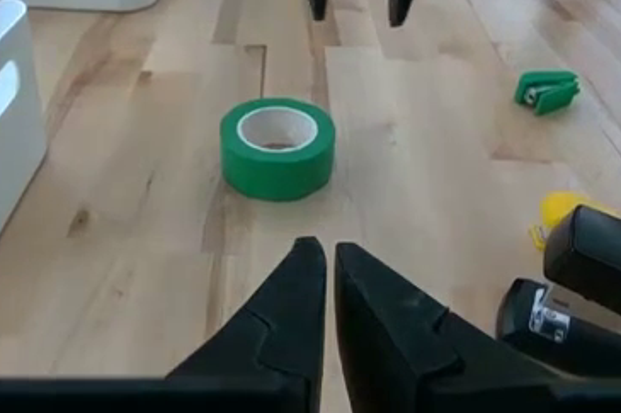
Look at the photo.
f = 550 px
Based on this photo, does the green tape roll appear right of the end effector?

Nope.

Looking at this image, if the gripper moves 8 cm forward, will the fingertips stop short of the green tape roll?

Yep.

